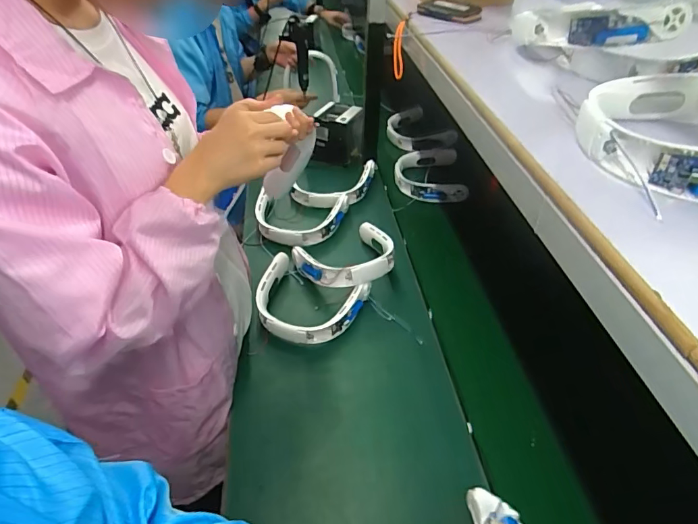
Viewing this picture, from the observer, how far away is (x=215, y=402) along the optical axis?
70.8 centimetres

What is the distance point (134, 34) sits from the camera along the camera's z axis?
0.54 metres

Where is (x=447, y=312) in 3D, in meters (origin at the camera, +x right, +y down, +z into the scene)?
(0.228, 0.116, 1.011)

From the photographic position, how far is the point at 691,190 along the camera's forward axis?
39.0 centimetres

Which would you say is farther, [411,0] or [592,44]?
[411,0]

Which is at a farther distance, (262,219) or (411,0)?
(262,219)

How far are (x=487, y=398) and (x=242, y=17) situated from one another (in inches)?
65.91

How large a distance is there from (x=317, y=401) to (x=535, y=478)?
375 mm

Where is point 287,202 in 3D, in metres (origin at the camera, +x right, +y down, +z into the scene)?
(-0.165, -0.159, 1.170)

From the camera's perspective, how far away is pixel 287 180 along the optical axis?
2.620 feet

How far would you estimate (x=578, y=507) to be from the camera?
638 mm

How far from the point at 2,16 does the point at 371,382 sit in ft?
2.27

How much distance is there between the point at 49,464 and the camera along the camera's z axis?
0.812 feet

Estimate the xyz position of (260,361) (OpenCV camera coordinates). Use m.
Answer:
(-0.167, 0.188, 0.828)

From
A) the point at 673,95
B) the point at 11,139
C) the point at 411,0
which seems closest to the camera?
the point at 11,139

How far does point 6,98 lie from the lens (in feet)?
1.19

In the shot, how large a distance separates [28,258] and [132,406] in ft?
1.18

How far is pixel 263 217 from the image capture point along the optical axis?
1097 mm

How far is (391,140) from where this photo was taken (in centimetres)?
139.5

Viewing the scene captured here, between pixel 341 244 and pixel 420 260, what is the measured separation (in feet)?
0.67

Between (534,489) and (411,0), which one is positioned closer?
(534,489)

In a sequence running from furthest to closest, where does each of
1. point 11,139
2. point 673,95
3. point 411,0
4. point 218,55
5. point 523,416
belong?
1. point 218,55
2. point 411,0
3. point 523,416
4. point 673,95
5. point 11,139

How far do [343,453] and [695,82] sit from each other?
26.44 inches
